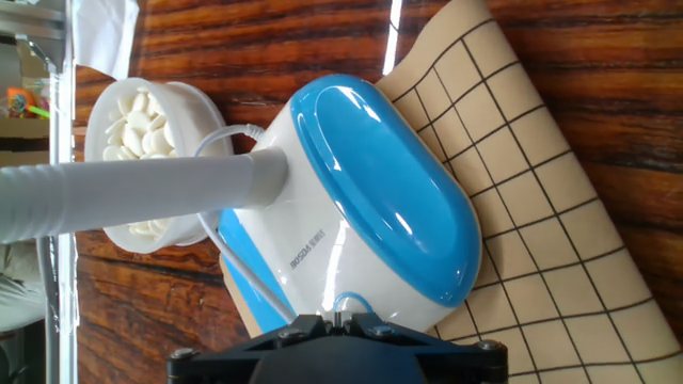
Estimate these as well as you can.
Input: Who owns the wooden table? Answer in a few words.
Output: Can't tell from the photo.
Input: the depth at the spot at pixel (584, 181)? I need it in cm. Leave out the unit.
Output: 20.6
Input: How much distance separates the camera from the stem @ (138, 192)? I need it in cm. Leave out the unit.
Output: 22.2
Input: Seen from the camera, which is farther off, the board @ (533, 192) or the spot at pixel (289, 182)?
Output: spot at pixel (289, 182)
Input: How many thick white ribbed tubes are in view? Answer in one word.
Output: One
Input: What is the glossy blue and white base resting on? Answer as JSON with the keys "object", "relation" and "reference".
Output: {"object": "blue and white base", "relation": "on", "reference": "tan sheet with black grid lines"}
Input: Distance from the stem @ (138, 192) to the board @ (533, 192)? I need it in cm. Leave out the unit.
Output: 18.0
